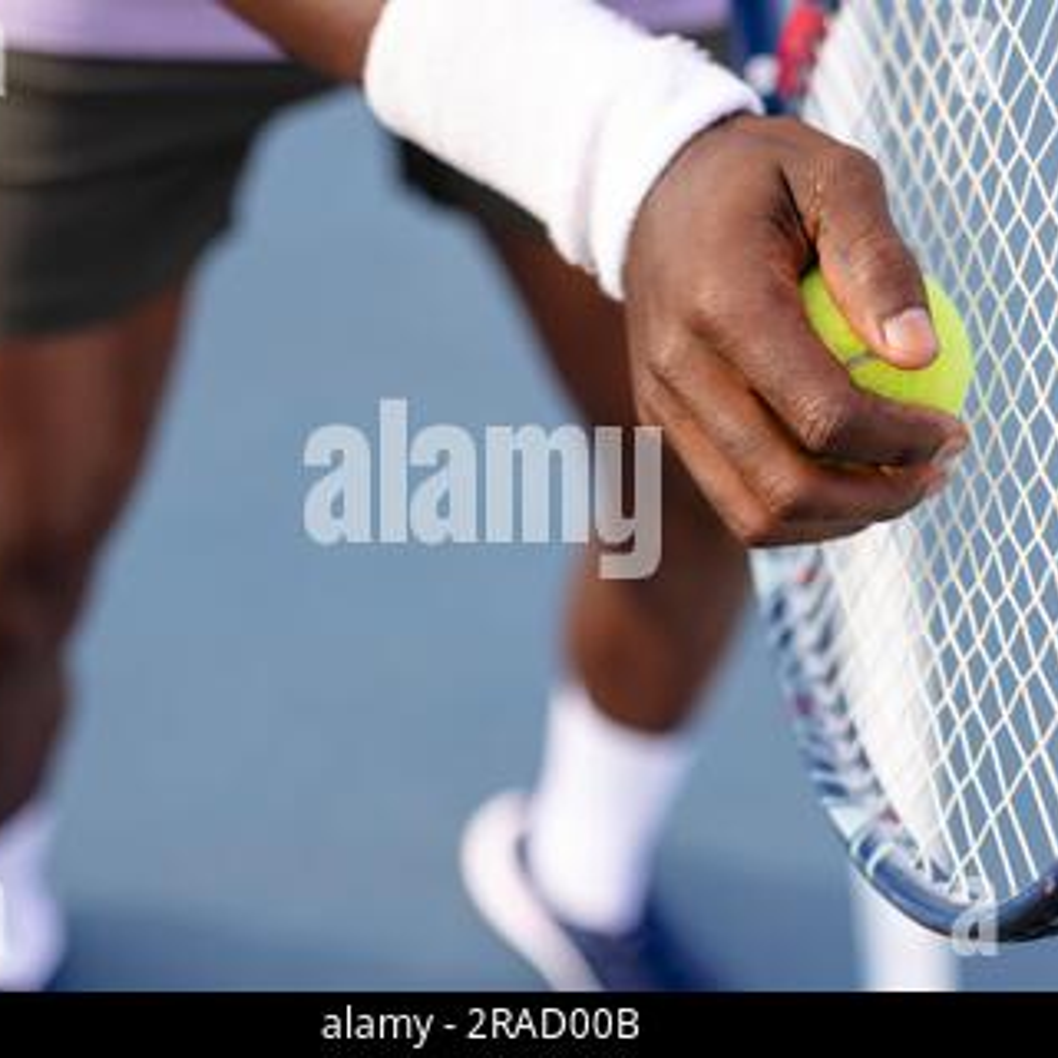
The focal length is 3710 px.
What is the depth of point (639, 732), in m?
2.17
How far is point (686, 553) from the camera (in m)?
2.07
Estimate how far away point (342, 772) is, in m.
2.29
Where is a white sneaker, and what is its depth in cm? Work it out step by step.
Pixel: (553, 930)
Endpoints: (464, 844), (705, 990)
Apparent size = sqrt((705 - 464)^2 + (990 - 844)^2) = 282 px
Physical size: about 16.9 cm
Depth = focal length * physical size / apparent size = 3710 * 16.9 / 282 = 222.3 cm
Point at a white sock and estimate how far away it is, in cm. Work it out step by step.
Pixel: (600, 811)
Endpoints: (593, 927), (606, 715)
Apparent size = sqrt((606 - 593)^2 + (927 - 715)^2) = 212 px
Physical size: about 12.6 cm
Depth = focal length * physical size / apparent size = 3710 * 12.6 / 212 = 220.5 cm
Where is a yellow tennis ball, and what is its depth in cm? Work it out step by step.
Pixel: (894, 378)
Endpoints: (805, 305), (970, 381)
Apparent size = sqrt((970 - 805)^2 + (381 - 305)^2) = 182 px
Physical size: about 7.8 cm
Depth = focal length * physical size / apparent size = 3710 * 7.8 / 182 = 159.0 cm
